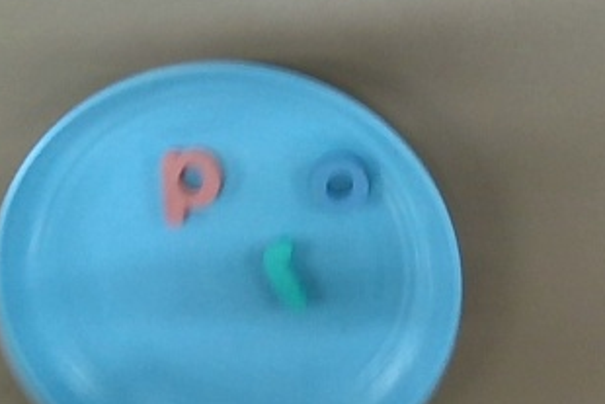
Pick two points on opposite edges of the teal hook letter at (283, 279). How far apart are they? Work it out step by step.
Actual size ≈ 3.0 cm
Edges: (275, 243), (290, 307)
Size in the image = √((290 - 275)² + (307 - 243)²) = 66 px
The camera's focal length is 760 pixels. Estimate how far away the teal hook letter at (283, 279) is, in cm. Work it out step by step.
Depth = focal length · actual size / size in the image = 760 · 3.0 / 66 = 34.5 cm
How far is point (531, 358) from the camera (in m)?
0.356
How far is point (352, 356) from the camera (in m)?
0.347
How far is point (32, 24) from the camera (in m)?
0.308
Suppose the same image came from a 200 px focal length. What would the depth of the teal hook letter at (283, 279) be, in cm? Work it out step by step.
Depth = focal length · actual size / size in the image = 200 · 3.0 / 66 = 9.1 cm
